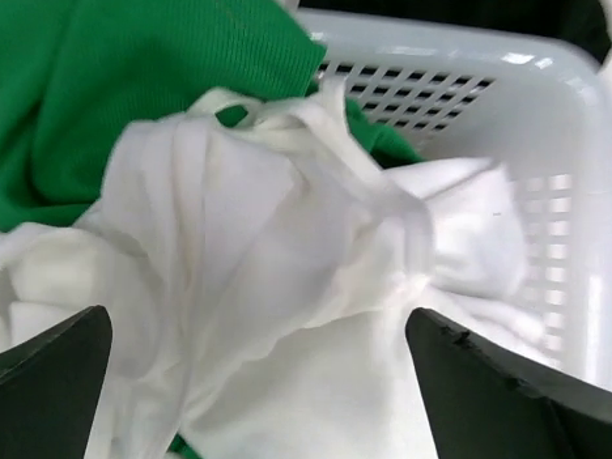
<question>What is the depth value of pixel <30, 302>? In inches, please. A rough figure will do. Tell me briefly.</question>
<answer>6 in or so.</answer>
<question>Estimate the camera's range to pixel <381, 175>. In inches, please. A rough figure will do. Tell me briefly.</question>
<answer>About 8 in from the camera.</answer>
<question>Which one's nearer, pixel <46, 51> or pixel <539, 322>? Answer in a sentence.</question>
<answer>Pixel <46, 51> is nearer.</answer>
